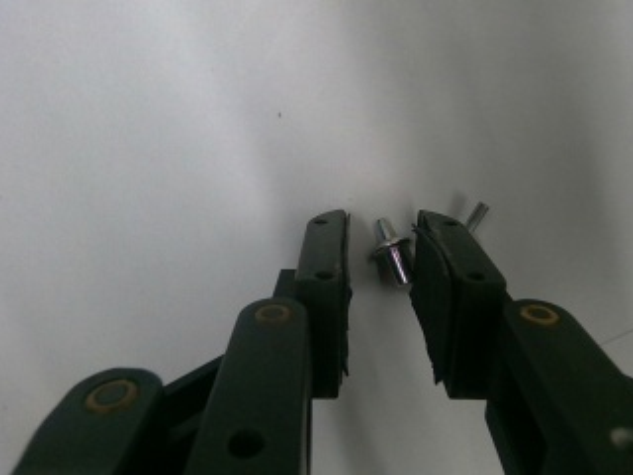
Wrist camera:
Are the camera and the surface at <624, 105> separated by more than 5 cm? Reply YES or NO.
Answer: YES
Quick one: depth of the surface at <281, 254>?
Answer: 10.9 cm
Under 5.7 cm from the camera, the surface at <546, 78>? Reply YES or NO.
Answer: NO
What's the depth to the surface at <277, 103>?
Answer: 10.3 cm
